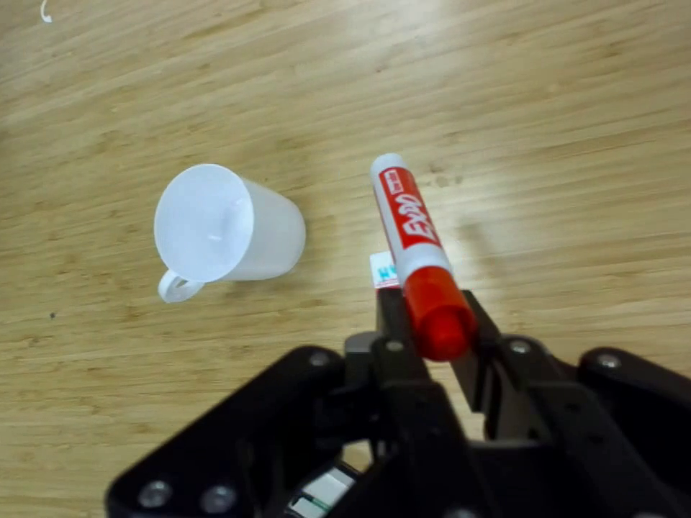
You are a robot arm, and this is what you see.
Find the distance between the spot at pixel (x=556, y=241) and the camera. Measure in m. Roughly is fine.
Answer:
0.33 meters.
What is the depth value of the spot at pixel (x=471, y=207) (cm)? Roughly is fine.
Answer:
35 centimeters.
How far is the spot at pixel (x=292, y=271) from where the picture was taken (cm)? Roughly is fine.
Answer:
39 centimeters.
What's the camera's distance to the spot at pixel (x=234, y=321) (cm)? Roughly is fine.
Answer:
41 centimeters.
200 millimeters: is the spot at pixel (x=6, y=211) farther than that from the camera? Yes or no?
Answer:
Yes.
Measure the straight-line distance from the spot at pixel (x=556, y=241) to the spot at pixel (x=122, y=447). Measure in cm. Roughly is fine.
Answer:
37 centimeters.
